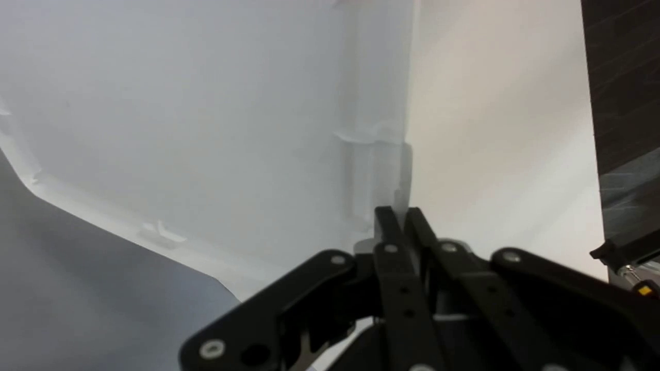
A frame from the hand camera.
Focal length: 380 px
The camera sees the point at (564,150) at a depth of 0.694 meters.
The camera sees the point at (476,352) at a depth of 0.085 meters.
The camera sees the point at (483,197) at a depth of 0.732 meters.
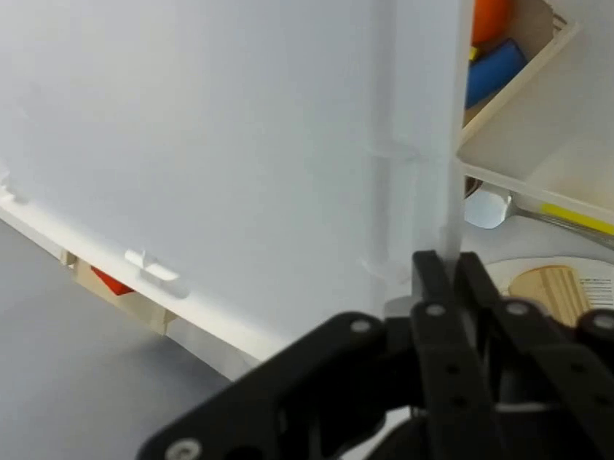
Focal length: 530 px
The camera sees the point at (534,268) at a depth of 0.465 meters.
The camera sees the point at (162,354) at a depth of 0.693 meters.
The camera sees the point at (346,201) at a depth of 0.198 meters.
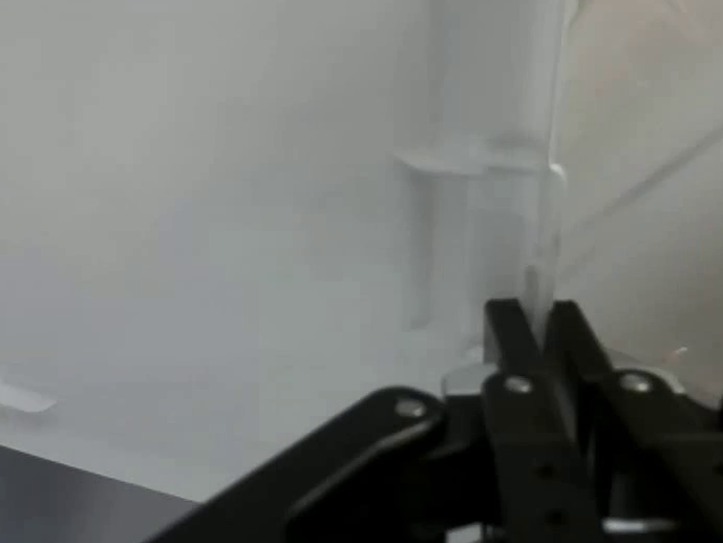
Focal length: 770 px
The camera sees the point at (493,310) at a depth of 0.163 meters.
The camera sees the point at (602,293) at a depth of 1.470 meters.
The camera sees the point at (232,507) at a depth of 0.099 meters.
